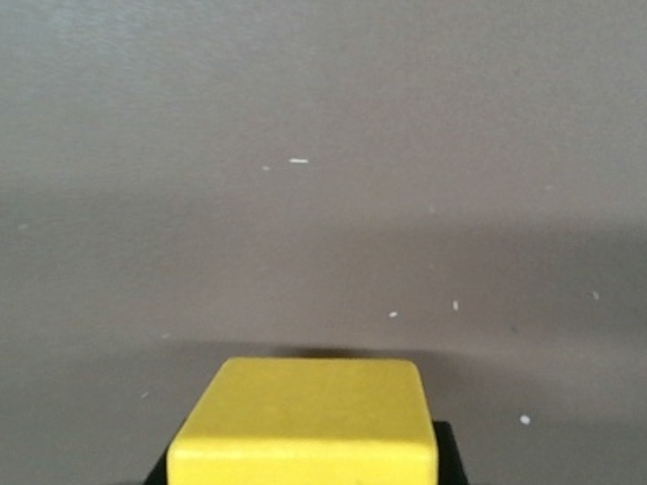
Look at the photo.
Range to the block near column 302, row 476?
0.116 m
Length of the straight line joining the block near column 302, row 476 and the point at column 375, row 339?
0.071 m
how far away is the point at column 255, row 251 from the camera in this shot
0.183 m
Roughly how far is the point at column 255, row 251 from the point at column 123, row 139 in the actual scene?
0.049 m
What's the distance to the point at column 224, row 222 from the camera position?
0.182 m
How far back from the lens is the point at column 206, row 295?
0.187 m
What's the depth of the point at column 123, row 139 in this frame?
0.181 m
